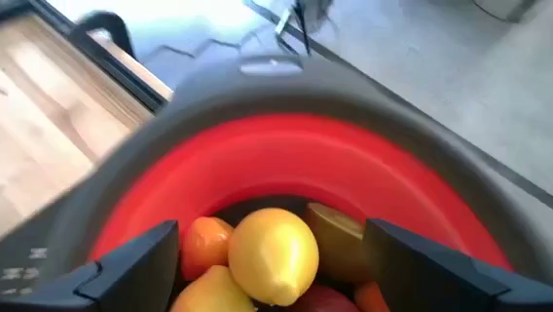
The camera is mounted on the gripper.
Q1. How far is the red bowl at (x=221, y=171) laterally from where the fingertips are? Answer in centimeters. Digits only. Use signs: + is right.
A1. -2.5

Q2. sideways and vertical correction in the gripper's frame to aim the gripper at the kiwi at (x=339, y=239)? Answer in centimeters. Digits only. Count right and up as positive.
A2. (3.6, -3.1)

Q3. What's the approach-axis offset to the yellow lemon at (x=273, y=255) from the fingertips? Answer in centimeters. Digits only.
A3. 1.6

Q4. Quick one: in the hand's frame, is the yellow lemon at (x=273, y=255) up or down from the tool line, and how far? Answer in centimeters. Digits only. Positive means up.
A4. -2.2

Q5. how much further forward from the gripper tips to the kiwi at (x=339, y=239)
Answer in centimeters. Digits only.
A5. 4.4

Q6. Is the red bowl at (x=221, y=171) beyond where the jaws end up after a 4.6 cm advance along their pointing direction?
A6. yes

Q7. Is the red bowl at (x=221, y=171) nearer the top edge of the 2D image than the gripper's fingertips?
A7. yes

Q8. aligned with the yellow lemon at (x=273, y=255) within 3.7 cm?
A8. yes

